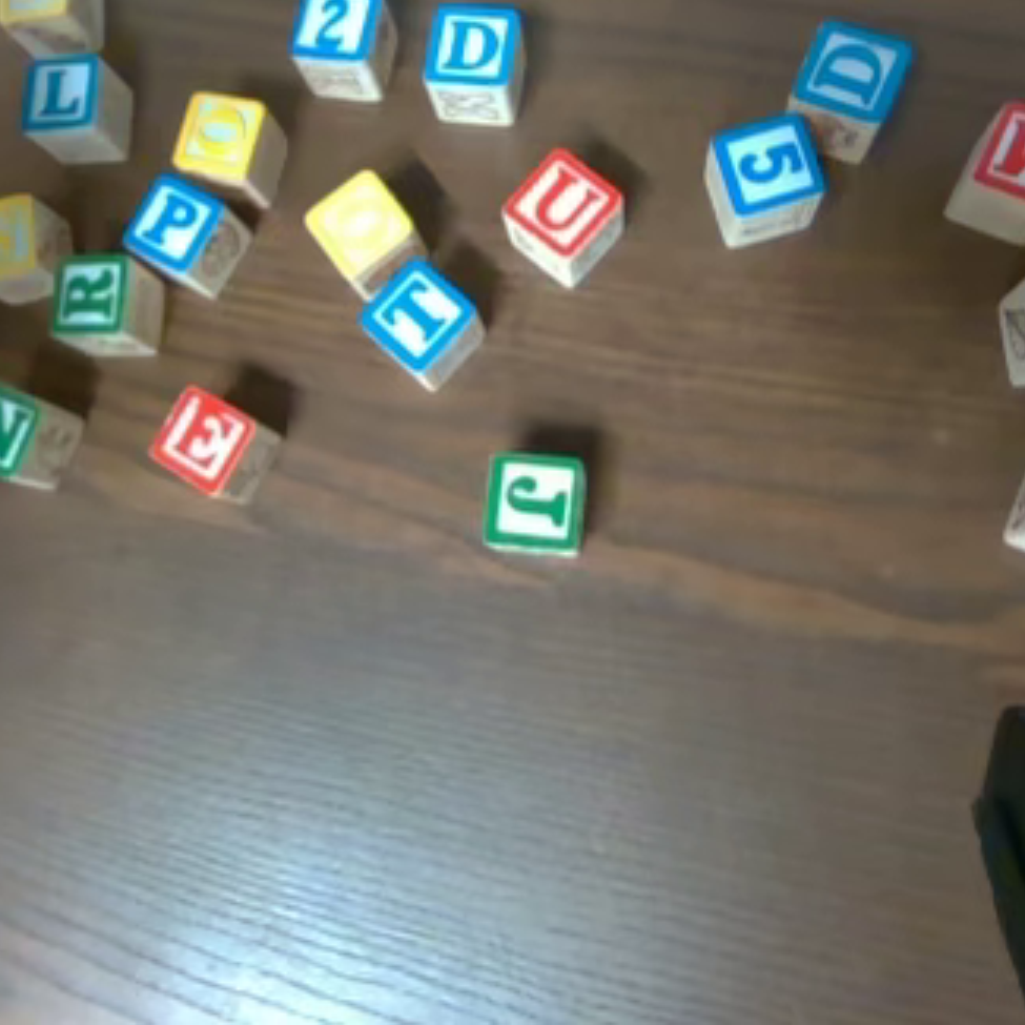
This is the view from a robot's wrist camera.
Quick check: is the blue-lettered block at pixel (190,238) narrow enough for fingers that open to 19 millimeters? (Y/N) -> N
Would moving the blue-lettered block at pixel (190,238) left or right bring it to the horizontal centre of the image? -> right
